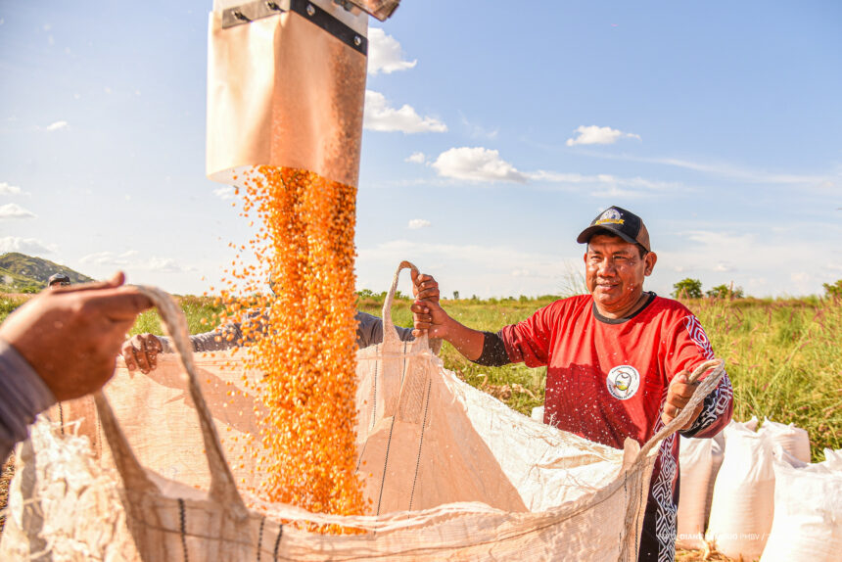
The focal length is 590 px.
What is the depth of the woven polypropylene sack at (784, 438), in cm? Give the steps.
Opposite edges: (762, 422), (810, 452)
True size ≈ 31.3 cm
Apparent size = √((810 - 762)² + (452 - 422)²) = 57 px
Depth = focal length × true size / apparent size = 590 × 31.3 / 57 = 324.0 cm
